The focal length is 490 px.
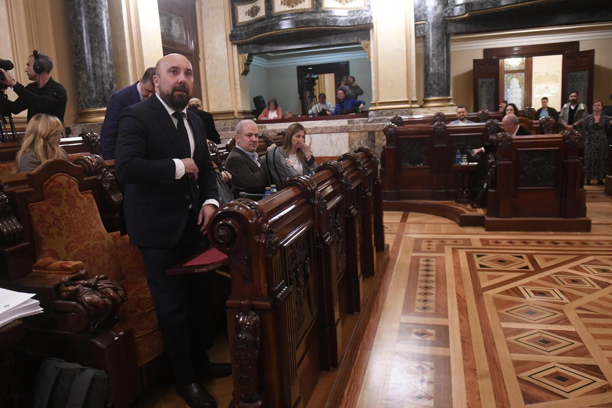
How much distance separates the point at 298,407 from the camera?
1.70 meters

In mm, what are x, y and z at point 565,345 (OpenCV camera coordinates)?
(1351, 735, 2592)

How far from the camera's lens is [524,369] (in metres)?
2.36

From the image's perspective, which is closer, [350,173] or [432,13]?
[350,173]

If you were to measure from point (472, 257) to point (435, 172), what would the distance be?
2.01 m

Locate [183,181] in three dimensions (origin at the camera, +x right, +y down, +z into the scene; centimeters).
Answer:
(-51, -9, 203)

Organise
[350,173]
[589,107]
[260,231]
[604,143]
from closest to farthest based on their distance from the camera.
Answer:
[260,231], [350,173], [604,143], [589,107]

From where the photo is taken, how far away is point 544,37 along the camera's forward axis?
11441mm

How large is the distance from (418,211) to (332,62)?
29.1 feet

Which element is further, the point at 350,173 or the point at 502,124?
the point at 502,124

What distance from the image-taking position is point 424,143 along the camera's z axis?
595 centimetres

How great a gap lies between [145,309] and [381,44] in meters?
7.47

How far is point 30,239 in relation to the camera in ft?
6.91

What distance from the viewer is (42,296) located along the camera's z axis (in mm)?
1858

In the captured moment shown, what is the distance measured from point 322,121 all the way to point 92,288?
7.26 meters

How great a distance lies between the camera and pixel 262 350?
160 cm

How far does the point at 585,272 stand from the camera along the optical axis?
3660 mm

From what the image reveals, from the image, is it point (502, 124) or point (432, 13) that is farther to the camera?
point (432, 13)

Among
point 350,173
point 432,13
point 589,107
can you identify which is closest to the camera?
point 350,173

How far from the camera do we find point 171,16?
8551mm

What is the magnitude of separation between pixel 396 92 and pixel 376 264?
18.2ft

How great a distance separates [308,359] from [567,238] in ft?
11.3

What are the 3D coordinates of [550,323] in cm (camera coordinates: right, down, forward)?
(140, 69, 285)
